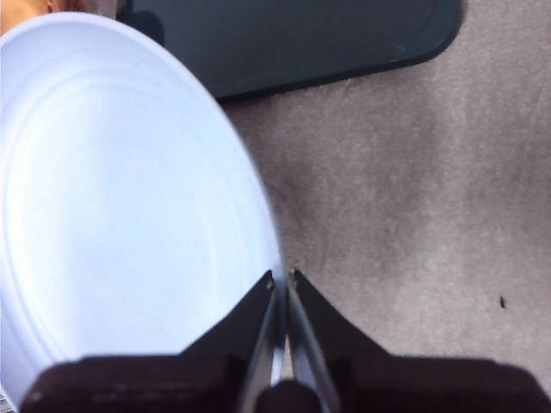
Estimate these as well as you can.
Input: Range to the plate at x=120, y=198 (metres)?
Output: I'd say 0.177 metres.
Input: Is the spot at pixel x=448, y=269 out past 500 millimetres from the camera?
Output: no
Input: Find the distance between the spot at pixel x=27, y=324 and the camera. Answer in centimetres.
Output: Somewhere near 20.2 centimetres.
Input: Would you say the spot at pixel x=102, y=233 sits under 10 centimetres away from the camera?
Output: no
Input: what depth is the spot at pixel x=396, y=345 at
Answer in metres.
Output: It's about 0.217 metres away.
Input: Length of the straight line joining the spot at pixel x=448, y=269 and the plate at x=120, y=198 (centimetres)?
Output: Close to 17.0 centimetres.
